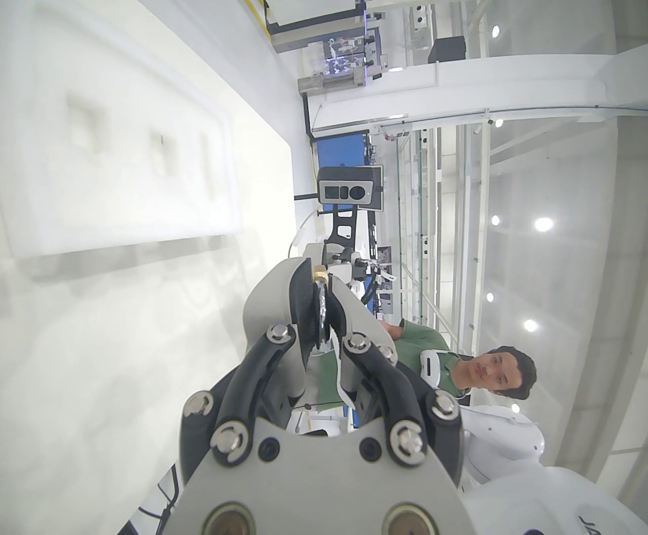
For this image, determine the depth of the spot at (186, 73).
~0.35 m

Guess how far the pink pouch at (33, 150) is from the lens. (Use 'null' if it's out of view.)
null

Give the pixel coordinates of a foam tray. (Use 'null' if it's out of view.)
(121, 132)

